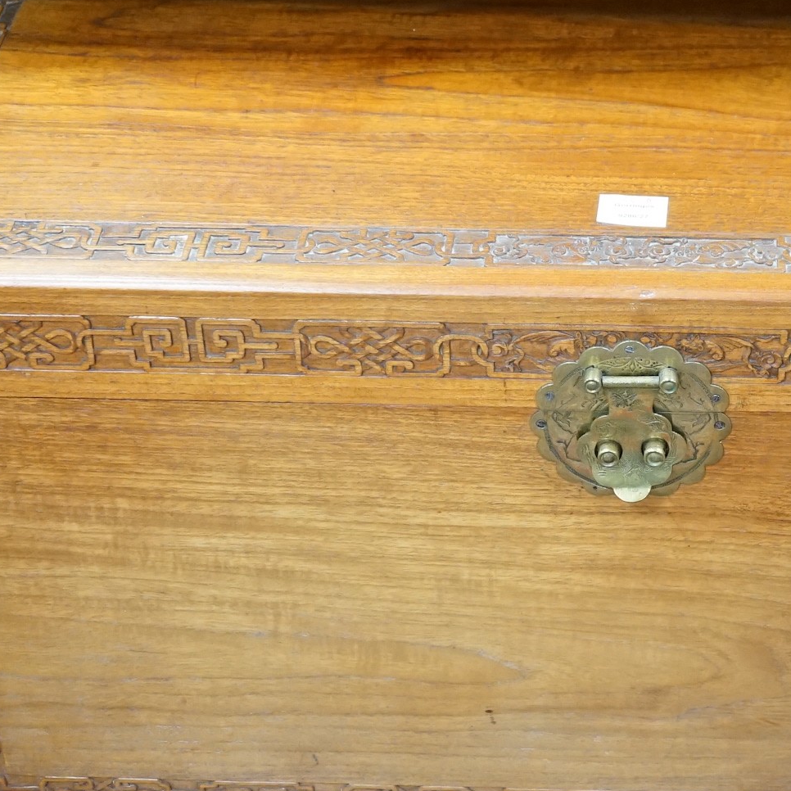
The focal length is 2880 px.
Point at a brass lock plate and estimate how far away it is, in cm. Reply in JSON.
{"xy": [632, 420], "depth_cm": 172.9}
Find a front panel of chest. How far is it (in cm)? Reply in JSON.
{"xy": [639, 631], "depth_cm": 184.2}
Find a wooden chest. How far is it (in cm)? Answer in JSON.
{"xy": [638, 416], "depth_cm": 172.7}
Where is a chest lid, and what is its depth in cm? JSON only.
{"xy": [641, 146], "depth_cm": 179.6}
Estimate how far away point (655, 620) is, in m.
1.836
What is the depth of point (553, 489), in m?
1.775
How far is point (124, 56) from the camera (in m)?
1.859
